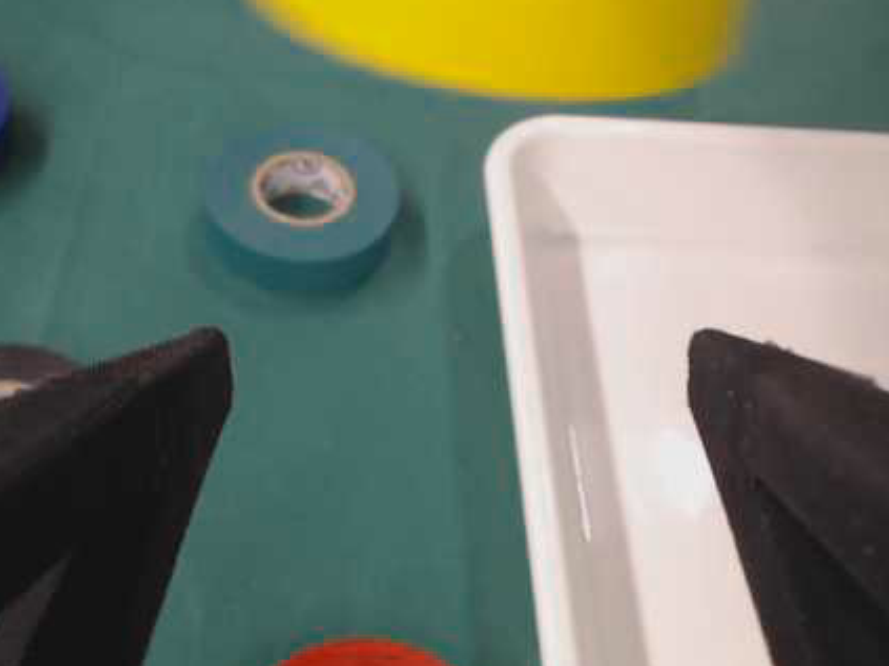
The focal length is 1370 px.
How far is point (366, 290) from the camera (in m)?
0.48
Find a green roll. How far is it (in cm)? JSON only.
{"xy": [303, 200], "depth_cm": 49.3}
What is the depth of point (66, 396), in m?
0.12
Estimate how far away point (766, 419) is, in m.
0.12
